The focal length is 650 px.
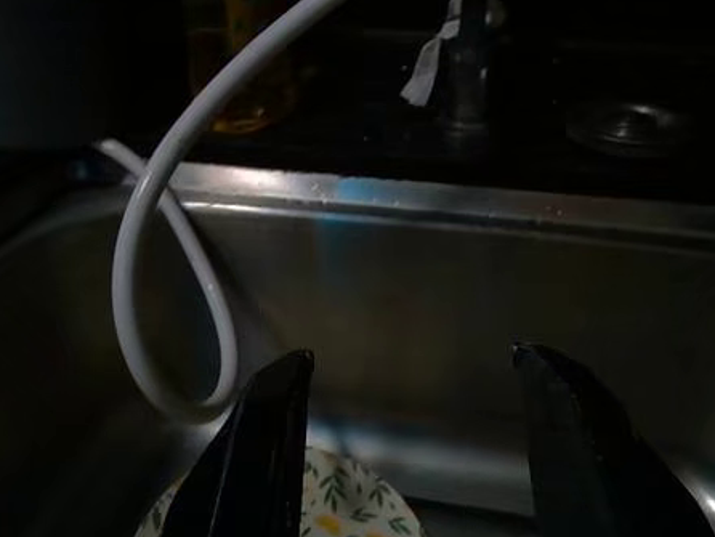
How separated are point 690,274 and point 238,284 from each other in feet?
0.886

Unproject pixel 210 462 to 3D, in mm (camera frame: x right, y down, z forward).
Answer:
(-18, 23, 78)

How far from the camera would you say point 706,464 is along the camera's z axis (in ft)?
1.319

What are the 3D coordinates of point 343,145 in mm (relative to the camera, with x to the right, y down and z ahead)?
(-8, -79, 410)

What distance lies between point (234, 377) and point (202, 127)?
136 millimetres

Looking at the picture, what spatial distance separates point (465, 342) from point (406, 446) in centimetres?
9.5

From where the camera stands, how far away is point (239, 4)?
0.371 meters

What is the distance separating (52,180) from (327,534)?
282 millimetres

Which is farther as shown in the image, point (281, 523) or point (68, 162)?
point (68, 162)

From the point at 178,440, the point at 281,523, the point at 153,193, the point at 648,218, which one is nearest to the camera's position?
the point at 281,523

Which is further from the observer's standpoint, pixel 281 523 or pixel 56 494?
pixel 56 494

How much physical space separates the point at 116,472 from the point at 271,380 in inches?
15.02

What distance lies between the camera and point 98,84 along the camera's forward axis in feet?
1.300

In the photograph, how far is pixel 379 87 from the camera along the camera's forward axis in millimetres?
453

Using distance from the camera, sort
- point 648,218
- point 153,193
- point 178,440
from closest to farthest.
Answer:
point 153,193 → point 648,218 → point 178,440

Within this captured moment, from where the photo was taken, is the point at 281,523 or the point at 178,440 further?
the point at 178,440

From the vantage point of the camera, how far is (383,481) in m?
0.438

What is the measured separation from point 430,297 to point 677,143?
172mm

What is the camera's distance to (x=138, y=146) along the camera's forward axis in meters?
0.415

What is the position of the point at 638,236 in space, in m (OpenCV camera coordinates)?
(0.157, -0.018, 0.356)

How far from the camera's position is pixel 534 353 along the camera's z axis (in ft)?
0.347

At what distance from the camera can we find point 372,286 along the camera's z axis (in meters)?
0.404

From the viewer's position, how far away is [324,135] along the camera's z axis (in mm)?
420
